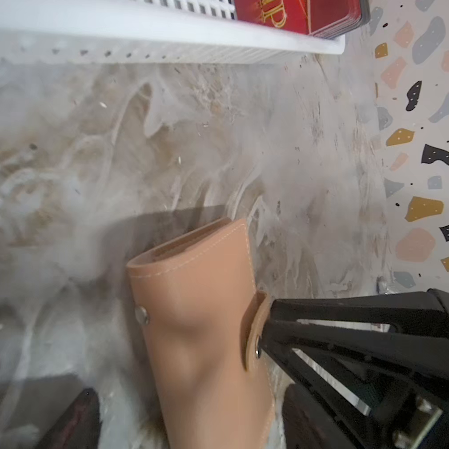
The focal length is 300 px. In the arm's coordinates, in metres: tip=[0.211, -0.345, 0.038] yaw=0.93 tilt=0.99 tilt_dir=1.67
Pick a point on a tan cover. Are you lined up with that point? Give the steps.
Tan cover: at (200, 298)
Spot straight below the gripper: (172, 395)
Error right in the image ≈ 0.008 m
Error up in the image ≈ 0.030 m
Image right, in the arm's axes = (cos(yaw), sin(yaw)) = (cos(0.93), sin(0.93)) = (0.598, 0.802)
Image up, in the arm's axes = (-sin(yaw), cos(yaw)) = (-0.802, 0.598)
Move = error right × image right + error up × image up = 0.008 × (0.598, 0.802) + 0.030 × (-0.802, 0.598) = (-0.019, 0.024) m
New position = tip + move = (0.211, -0.345) + (-0.019, 0.024) = (0.192, -0.321) m
Distance to move = √((-0.019)² + 0.024²) = 0.031 m
Lined up (within 0.02 m)? 0.031 ≥ 0.02, so no
